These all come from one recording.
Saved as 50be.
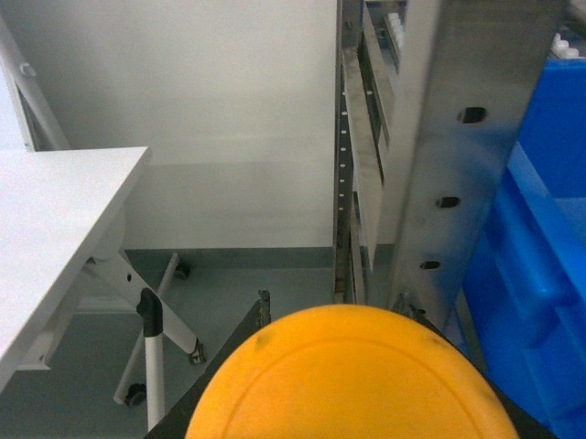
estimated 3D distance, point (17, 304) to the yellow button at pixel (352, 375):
0.50 m
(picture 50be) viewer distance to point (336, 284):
1.19 m
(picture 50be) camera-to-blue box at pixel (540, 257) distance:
0.19 m
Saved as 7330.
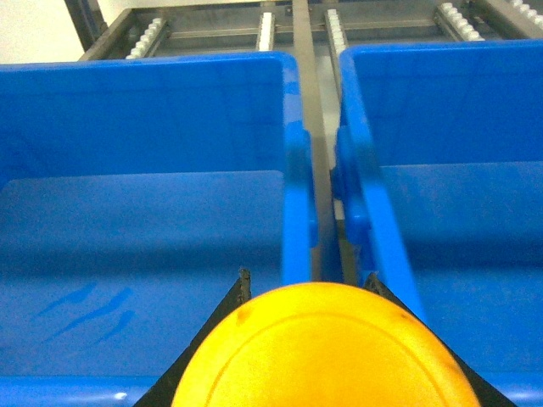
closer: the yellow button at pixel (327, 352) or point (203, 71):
the yellow button at pixel (327, 352)
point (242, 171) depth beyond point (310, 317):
0.37 m
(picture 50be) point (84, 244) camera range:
0.52 m
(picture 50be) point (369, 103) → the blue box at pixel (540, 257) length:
0.49 m
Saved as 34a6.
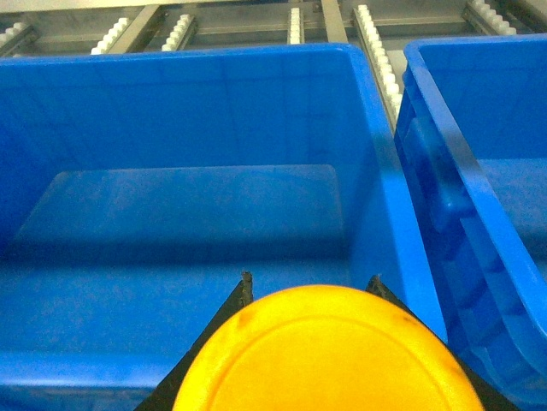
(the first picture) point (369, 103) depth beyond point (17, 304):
0.19 m
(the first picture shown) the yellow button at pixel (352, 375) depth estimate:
0.07 m
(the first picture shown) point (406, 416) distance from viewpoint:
0.07 m
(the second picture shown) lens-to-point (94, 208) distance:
0.42 m
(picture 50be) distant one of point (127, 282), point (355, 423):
point (127, 282)
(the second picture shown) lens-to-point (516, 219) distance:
0.39 m
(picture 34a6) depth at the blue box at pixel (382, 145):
0.25 m
